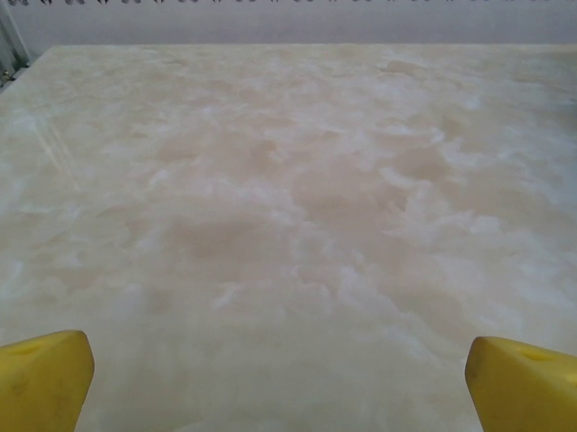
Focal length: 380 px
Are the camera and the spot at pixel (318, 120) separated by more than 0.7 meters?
no

